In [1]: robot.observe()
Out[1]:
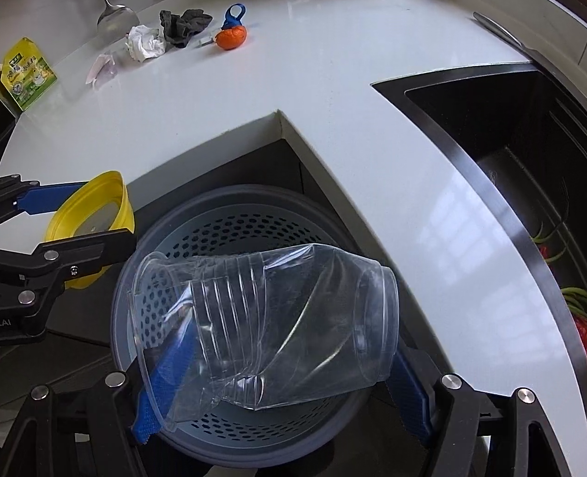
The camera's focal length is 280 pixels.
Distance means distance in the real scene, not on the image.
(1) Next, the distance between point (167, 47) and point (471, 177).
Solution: 44.8 cm.
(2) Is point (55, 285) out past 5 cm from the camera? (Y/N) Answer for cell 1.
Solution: Y.
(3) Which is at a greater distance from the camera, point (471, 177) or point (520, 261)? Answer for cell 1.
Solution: Point (471, 177).
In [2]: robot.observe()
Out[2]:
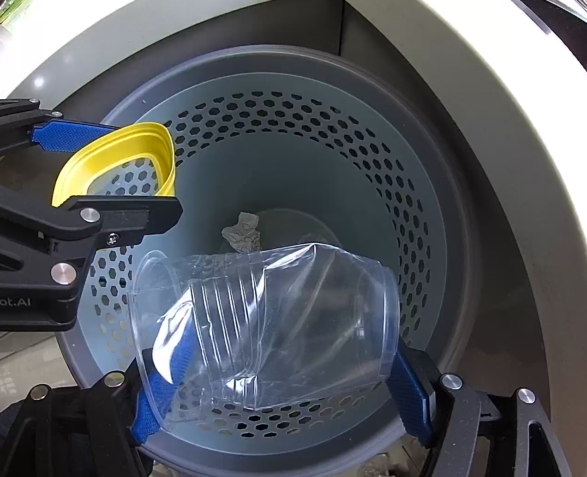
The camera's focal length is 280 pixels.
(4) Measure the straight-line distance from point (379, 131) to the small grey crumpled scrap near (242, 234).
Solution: 23.5 cm.
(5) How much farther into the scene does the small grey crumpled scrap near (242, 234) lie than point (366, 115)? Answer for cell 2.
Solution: 19.5 cm.
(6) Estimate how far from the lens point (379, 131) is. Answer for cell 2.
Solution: 16.6 cm.
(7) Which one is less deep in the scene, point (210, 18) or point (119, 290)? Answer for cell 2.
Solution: Point (210, 18).
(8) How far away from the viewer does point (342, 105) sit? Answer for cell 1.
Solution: 22.9 cm.
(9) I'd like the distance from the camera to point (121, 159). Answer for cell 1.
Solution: 23.4 cm.
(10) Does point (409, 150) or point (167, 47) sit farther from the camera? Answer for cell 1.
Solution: Point (167, 47).
